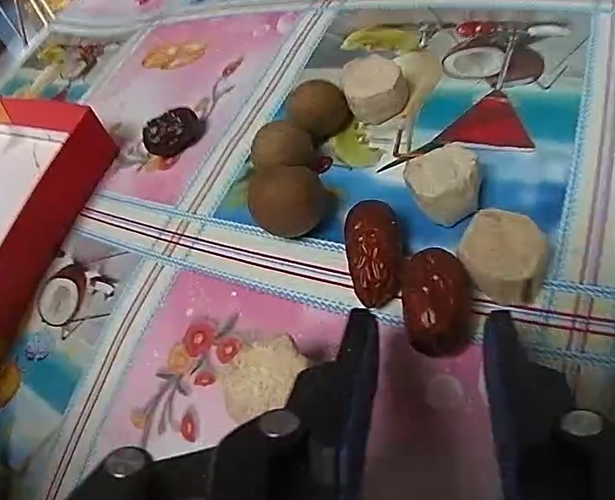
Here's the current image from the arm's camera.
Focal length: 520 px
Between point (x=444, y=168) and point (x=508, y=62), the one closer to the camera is point (x=444, y=168).
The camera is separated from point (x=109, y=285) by 7.8 inches.
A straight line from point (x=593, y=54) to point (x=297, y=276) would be 5.4 inches long.
